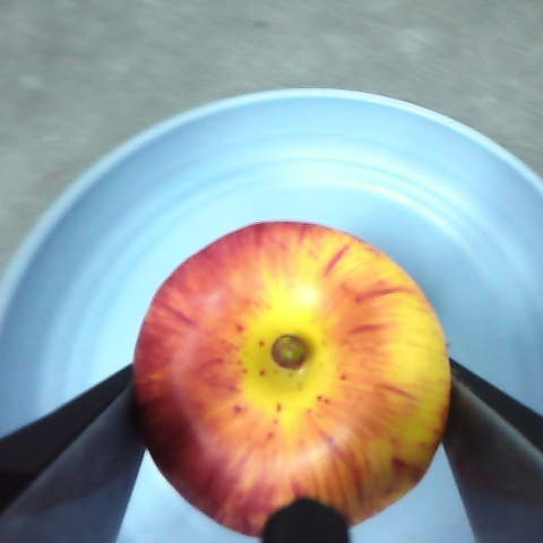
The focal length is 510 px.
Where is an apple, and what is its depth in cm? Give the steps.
Pixel: (293, 368)
Opposite edges: (135, 393), (447, 356)
Apparent size = √((447 - 135)² + (393 - 356)²) = 314 px
Real size ≈ 6.5 cm
Distance = focal length · real size / apparent size = 510 · 6.5 / 314 = 10.6 cm
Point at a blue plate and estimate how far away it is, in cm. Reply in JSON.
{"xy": [522, 289], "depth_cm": 17.6}
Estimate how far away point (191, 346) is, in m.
0.10
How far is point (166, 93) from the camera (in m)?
0.22
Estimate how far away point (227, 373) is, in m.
0.10
